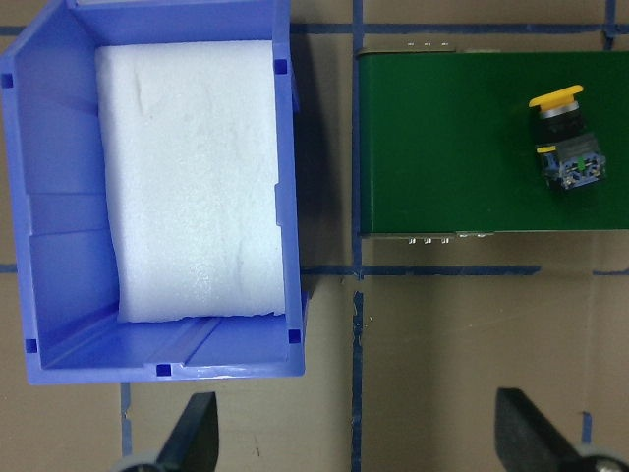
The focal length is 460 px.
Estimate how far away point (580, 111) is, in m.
0.37
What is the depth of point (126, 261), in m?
0.42
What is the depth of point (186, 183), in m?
0.42
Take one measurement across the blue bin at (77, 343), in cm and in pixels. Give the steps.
Physical span ≈ 19.7 cm
Edge pixels: (11, 196), (294, 181)
Span in the image = √((294 - 11)² + (196 - 181)²) = 283 px
